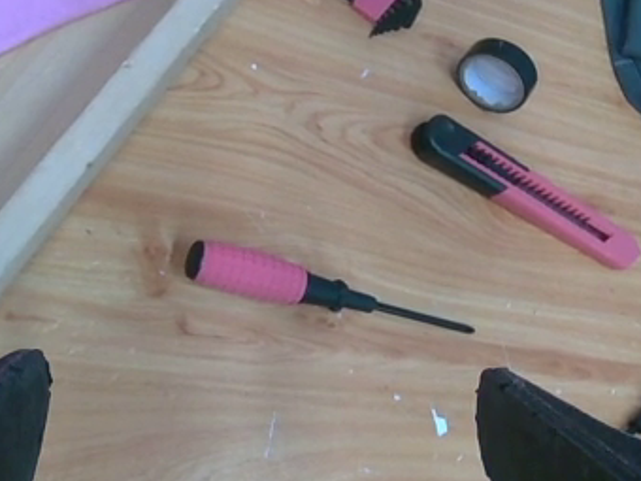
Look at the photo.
The pink utility knife at (449, 146) and the pink-handled screwdriver at (244, 272): which is further from the camera? Tell me briefly.
Farther: the pink utility knife
Could a parallel gripper set to 7 centimeters close around the tape roll? Write 1 for yes and 0 for no.
1
